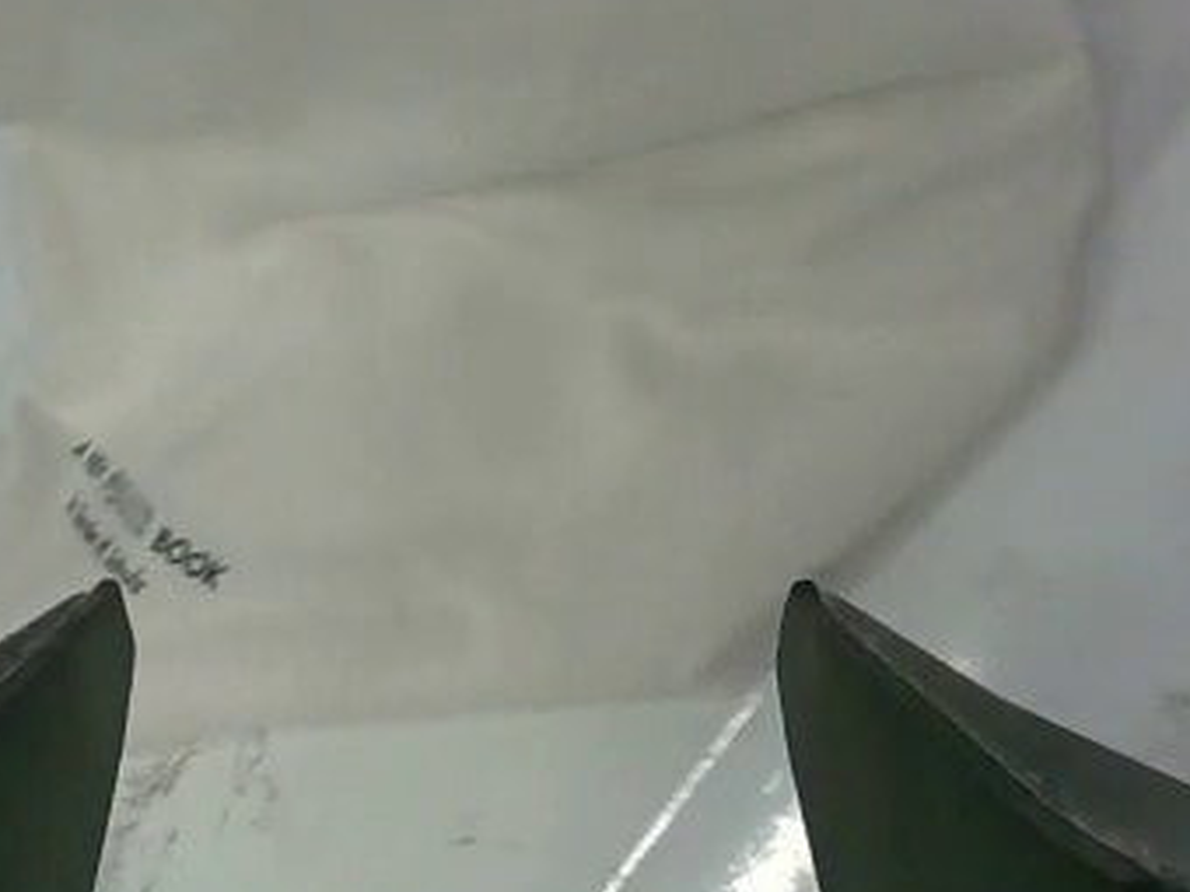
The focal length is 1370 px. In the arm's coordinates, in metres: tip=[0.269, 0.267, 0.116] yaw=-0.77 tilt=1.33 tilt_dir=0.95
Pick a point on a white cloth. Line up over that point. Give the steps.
White cloth: at (596, 197)
Going straight down, the gripper lands at: (782, 774)
Error right in the image ≈ -0.024 m
Error up in the image ≈ 0.118 m
Image right, in the arm's axes = (cos(yaw), sin(yaw)) = (cos(-0.77), sin(-0.77)) = (0.718, -0.696)
Image up, in the arm's axes = (-sin(yaw), cos(yaw)) = (0.696, 0.718)
Move = error right × image right + error up × image up = -0.024 × (0.718, -0.696) + 0.118 × (0.696, 0.718) = (0.065, 0.101) m
Target = tip + move = (0.269, 0.267) + (0.065, 0.101) = (0.334, 0.368) m
Length of the move = √(0.065² + 0.101²) = 0.120 m
Lined up to begin with (within 0.02 m)? 0.120 ≥ 0.02, so no
